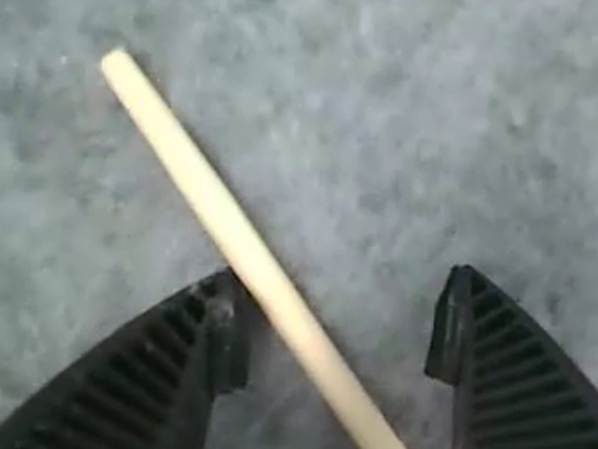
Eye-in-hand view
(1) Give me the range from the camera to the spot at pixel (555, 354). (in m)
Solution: Its depth is about 0.106 m.
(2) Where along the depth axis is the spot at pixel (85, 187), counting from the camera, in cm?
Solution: Roughly 11.2 cm from the viewpoint.
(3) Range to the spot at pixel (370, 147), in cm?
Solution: Roughly 11.7 cm from the viewpoint.
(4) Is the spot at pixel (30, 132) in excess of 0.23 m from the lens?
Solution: no
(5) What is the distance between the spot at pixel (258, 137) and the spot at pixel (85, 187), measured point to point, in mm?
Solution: My estimate is 26 mm.
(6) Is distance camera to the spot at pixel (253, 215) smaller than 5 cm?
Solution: no
